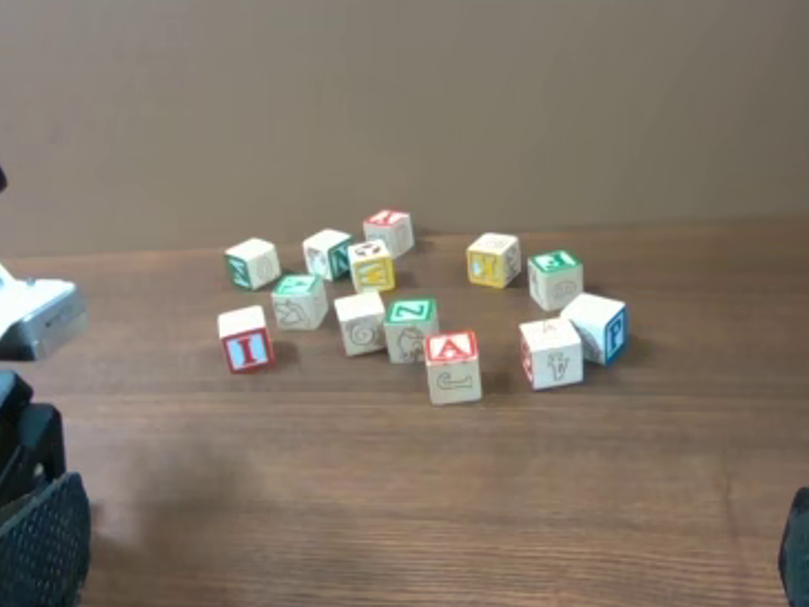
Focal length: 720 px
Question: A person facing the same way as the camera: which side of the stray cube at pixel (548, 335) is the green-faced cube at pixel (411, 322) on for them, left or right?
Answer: left

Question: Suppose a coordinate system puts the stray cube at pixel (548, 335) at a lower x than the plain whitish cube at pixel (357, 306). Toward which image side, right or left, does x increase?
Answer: left

